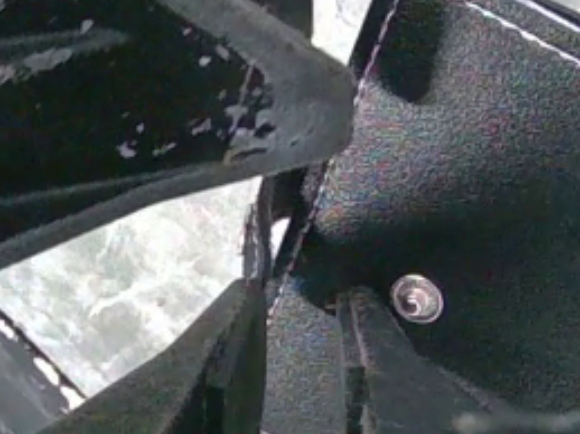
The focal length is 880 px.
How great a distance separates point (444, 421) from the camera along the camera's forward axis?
85 millimetres

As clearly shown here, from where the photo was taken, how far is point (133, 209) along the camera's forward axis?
0.379 feet

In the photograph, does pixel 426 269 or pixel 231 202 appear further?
pixel 231 202

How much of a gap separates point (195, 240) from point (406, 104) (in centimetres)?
9.9

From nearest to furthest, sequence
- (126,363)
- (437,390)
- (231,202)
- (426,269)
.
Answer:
(437,390), (426,269), (231,202), (126,363)

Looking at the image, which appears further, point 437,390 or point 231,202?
point 231,202

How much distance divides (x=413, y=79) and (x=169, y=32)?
1.70 inches

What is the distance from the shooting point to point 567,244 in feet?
0.425

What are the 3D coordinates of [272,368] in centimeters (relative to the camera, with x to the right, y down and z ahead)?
(-0.3, 2.8, 16.7)

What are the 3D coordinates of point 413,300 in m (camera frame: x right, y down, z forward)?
(0.020, 0.014, 0.145)

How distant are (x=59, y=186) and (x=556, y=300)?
0.075 m

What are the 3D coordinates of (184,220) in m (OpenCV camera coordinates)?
(-0.026, 0.001, 0.220)

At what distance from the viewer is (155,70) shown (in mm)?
105

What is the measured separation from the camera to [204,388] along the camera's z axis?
0.325ft

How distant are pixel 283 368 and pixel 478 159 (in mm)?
59

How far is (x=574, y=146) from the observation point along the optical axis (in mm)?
124

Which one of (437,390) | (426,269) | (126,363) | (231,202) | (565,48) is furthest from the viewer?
(126,363)

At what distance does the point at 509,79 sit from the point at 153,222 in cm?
12.5

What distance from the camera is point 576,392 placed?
140 mm

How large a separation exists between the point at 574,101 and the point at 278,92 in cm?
4.2

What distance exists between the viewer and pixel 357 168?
0.141m

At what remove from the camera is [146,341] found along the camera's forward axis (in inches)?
9.72
